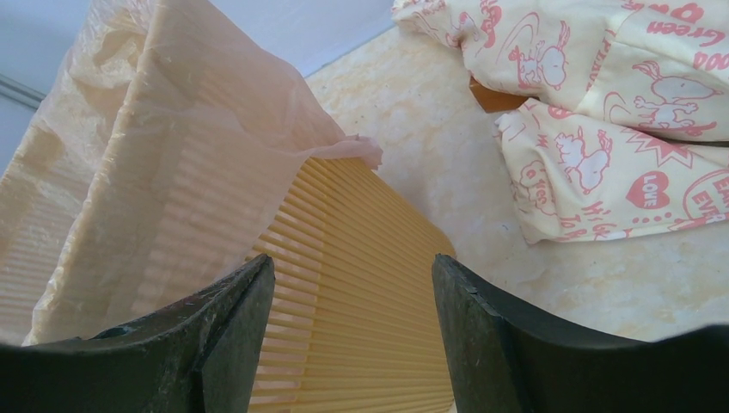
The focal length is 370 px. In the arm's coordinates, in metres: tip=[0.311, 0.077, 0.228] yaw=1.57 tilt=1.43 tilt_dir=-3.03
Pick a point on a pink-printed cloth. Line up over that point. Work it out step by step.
Pink-printed cloth: at (609, 184)
Spot straight below the gripper: (520, 341)
Gap right in the image ~ 0.094 m
Gap up in the image ~ 0.078 m
Image right, in the arm's axes = (cos(yaw), sin(yaw)) = (cos(1.57), sin(1.57)) = (0.001, 1.000)
Image up, in the arm's axes = (-sin(yaw), cos(yaw)) = (-1.000, 0.001)
Move = gap right * image right + gap up * image up = 0.094 * (0.001, 1.000) + 0.078 * (-1.000, 0.001) = (-0.078, 0.094) m
Goal = tip + move = (0.311, 0.077) + (-0.078, 0.094) = (0.233, 0.171) m
Length of the move = sqrt((-0.078)**2 + 0.094**2) = 0.122 m
Lined up already (within 0.02 m)? 0.122 >= 0.02, so no
